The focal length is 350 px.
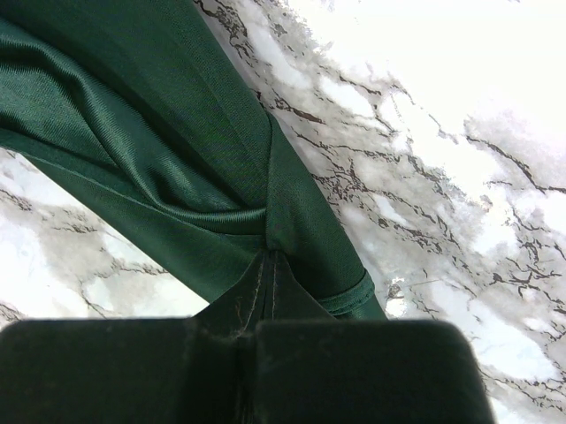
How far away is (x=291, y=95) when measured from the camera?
135 mm

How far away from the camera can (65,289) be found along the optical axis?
18.9cm

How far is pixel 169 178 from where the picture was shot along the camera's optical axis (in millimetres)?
139

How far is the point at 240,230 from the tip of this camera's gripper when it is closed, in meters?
0.02

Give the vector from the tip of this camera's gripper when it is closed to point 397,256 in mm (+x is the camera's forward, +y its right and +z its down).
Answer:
(2, 55, -1)

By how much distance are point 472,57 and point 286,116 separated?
0.228ft

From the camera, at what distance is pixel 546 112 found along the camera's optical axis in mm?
123

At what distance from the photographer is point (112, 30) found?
5.05 inches

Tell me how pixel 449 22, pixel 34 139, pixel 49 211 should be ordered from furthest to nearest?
pixel 49 211 > pixel 34 139 > pixel 449 22

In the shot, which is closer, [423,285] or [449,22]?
[449,22]

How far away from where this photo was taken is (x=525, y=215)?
13.6 centimetres

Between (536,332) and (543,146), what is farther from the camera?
(536,332)

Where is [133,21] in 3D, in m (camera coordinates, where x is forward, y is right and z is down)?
(0.126, -0.056, -0.071)

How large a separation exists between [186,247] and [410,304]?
104 millimetres

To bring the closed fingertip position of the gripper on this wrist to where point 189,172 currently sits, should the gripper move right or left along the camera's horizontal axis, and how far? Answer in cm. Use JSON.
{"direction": "left", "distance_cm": 3.2}

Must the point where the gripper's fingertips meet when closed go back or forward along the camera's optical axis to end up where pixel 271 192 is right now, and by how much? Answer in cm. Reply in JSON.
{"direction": "back", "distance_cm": 1.9}

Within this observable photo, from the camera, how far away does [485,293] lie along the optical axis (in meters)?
0.15

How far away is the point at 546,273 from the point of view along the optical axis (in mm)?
143

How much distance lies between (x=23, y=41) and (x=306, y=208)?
0.12 meters

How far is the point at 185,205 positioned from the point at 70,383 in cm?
11.5

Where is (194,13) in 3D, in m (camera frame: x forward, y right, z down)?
(0.124, -0.033, -0.072)

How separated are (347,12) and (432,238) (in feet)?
0.31

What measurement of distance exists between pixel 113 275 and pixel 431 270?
6.14 inches

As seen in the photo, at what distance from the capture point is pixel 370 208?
0.14 meters

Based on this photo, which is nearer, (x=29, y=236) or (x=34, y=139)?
(x=34, y=139)

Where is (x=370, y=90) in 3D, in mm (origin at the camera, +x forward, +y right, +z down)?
(130, 32, -46)

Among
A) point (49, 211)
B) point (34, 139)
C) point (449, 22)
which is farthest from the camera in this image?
point (49, 211)
